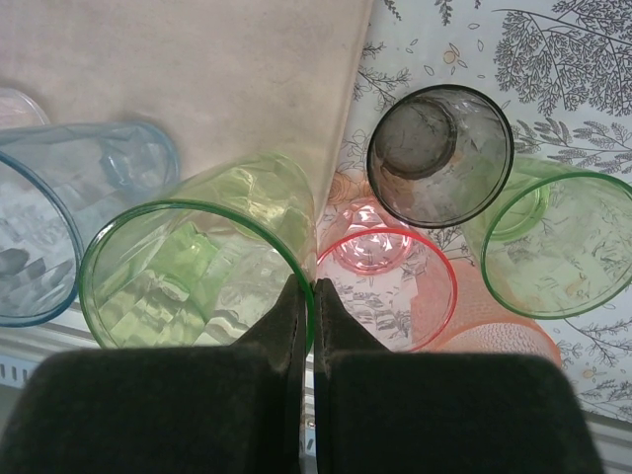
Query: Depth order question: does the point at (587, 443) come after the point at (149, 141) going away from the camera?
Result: No
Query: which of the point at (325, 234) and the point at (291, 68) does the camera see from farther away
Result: point at (325, 234)
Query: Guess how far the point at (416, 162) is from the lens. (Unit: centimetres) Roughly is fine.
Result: 27
